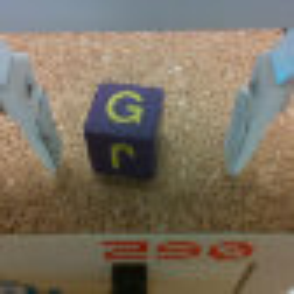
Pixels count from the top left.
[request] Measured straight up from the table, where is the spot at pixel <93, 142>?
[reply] 1.1 inches
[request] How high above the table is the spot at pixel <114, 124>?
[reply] 1.4 inches
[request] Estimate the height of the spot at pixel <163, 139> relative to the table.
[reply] 0.0 inches
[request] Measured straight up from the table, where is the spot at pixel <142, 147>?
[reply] 1.1 inches
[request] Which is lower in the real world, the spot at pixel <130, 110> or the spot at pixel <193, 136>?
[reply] the spot at pixel <193, 136>
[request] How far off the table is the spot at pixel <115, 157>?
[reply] 0.7 inches
